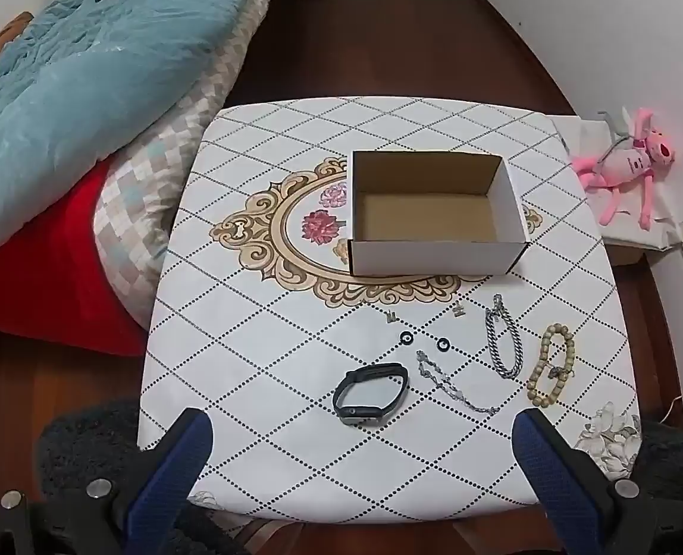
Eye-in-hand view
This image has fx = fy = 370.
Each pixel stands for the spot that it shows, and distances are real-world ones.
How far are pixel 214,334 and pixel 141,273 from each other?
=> 16.1 cm
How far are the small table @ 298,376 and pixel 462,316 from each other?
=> 17.8 cm
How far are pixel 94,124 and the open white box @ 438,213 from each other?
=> 47.3 cm
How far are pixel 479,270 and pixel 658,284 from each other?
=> 78.6 cm
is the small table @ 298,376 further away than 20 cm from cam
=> yes
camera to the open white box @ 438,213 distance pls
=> 41.7 cm
